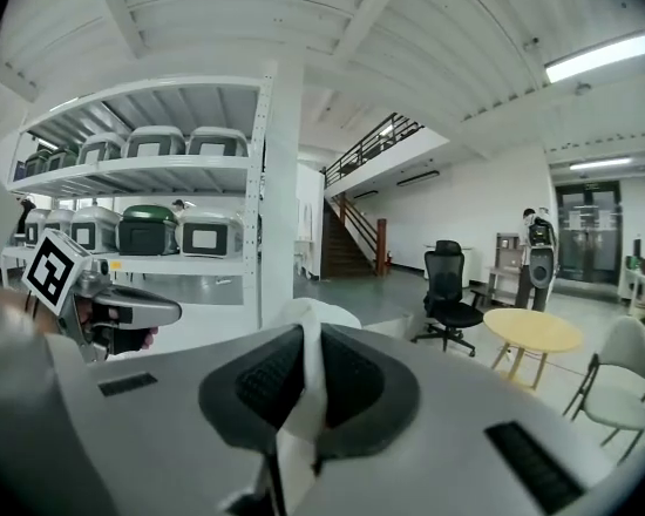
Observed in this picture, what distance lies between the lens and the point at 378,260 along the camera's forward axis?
382.8cm

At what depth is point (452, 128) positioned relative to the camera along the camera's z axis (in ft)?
5.57

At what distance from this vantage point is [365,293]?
2642 millimetres

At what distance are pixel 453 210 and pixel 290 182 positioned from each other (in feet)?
11.97

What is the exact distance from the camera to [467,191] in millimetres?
2818

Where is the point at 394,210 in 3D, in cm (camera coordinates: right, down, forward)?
(210.9, -135.8, 484.3)

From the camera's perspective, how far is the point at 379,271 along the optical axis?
3826 mm

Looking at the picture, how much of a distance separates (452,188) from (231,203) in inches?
161.35

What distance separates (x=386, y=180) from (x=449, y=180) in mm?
1760

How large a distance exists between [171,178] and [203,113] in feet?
1.46

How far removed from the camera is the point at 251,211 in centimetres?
64.1

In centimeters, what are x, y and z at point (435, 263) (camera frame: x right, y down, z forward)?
(124.3, 7.6, 177.4)

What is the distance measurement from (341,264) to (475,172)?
3380 millimetres

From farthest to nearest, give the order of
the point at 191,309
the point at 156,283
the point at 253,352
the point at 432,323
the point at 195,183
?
the point at 156,283 > the point at 432,323 > the point at 191,309 > the point at 195,183 > the point at 253,352

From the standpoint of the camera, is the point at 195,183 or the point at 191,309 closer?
the point at 195,183

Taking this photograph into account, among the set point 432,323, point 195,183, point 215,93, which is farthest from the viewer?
point 432,323

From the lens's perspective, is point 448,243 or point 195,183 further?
point 448,243

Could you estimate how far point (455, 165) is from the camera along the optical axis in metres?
2.94

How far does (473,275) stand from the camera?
284.4 centimetres

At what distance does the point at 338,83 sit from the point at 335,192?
4724mm

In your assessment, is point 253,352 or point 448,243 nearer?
point 253,352

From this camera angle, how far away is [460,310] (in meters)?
1.53

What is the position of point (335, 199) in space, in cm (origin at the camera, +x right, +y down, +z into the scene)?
(49.0, -207.3, 611.2)
